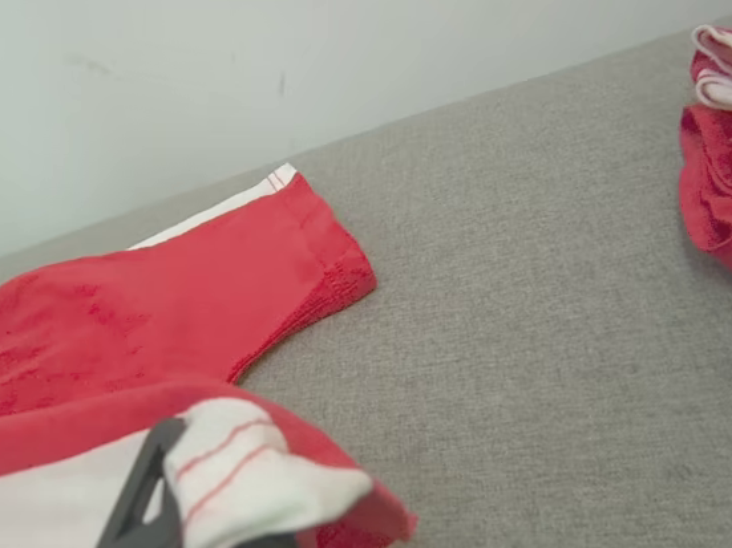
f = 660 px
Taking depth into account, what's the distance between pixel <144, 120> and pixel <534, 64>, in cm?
I get 34.5 centimetres.

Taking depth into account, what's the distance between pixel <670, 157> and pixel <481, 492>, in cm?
I get 17.5 centimetres.

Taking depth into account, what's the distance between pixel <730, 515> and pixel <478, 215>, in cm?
I get 16.0 centimetres.

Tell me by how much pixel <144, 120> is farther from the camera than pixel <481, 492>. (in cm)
It's 41.7 centimetres deeper.

